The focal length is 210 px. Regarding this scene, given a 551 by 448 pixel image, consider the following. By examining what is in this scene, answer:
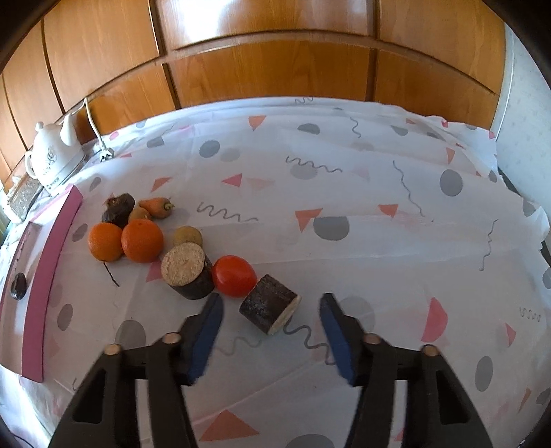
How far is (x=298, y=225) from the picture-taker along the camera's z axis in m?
0.18

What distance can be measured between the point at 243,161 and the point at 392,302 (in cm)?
22.0

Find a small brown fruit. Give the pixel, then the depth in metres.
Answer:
(188, 236), 0.154 metres

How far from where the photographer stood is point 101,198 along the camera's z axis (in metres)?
0.23

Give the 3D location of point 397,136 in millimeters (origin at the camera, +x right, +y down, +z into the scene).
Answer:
(176, -143, 228)

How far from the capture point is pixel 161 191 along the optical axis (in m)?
0.23

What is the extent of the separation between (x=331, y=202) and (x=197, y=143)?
207 mm

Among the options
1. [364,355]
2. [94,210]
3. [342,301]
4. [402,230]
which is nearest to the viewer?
[364,355]

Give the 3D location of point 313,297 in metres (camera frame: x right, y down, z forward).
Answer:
(0.030, 0.039, 0.140)

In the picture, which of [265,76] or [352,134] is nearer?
[352,134]

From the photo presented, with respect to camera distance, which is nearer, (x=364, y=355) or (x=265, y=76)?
(x=364, y=355)

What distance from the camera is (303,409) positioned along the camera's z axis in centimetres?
9.3

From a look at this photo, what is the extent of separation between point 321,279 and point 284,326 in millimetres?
43

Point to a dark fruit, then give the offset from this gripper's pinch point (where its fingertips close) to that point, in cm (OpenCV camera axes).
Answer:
(119, 209), offset (-15.1, -6.8, 4.1)

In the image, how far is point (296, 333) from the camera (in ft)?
0.41

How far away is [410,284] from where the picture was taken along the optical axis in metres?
0.13

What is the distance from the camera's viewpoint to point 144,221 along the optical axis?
15.6 cm

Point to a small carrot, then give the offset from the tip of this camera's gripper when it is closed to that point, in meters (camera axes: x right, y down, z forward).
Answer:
(157, 207), offset (-0.113, -0.069, 0.057)

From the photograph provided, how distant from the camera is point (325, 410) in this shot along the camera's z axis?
0.297 feet

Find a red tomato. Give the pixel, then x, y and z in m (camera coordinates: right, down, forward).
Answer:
(234, 276), at (-0.022, 0.022, 0.130)

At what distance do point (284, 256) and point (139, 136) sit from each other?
423 mm
